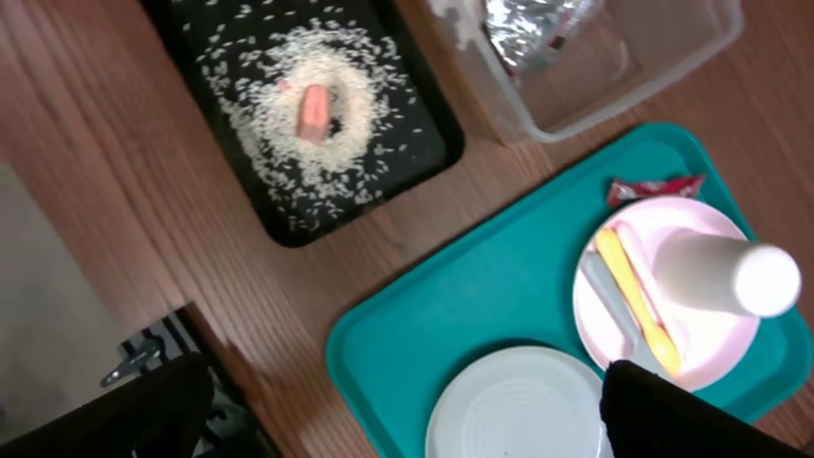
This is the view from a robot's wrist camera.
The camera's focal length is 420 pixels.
### Should you shift left or right to be lined up with the black tray near [434, 152]?
right

### Distance between end-effector fingertips and the red wrapper near [682, 186]? I need it in inches. Round it.
16

### Is the yellow utensil near [608, 246] less than 6 inches from the gripper's fingertips?
Nope.

